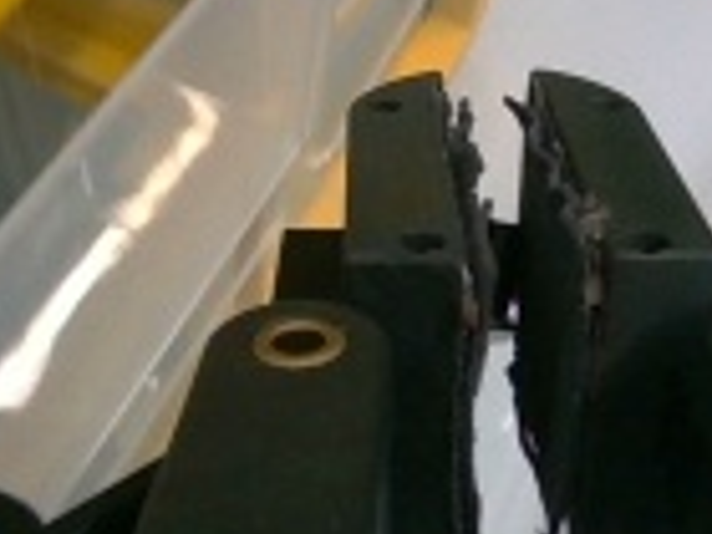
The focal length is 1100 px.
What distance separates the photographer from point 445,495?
8.4cm

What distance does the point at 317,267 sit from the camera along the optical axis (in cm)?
9.1

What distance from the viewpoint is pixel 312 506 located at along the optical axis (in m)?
0.061

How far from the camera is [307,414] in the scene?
0.222 feet

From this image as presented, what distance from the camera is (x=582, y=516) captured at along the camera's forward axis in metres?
0.084

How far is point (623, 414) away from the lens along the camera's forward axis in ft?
0.266

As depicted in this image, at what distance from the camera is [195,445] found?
0.215 ft
